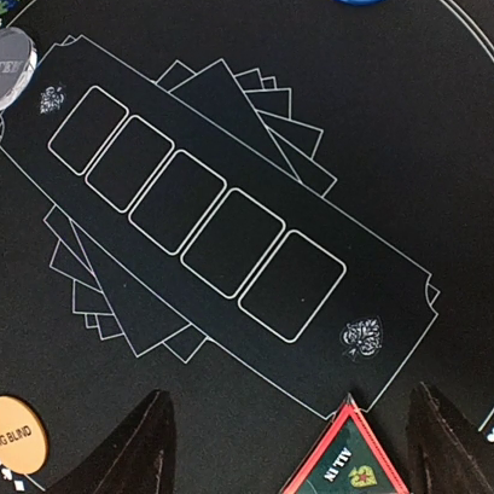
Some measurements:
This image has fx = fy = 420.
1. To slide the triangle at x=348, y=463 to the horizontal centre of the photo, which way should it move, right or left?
left
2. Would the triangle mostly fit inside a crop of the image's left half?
no
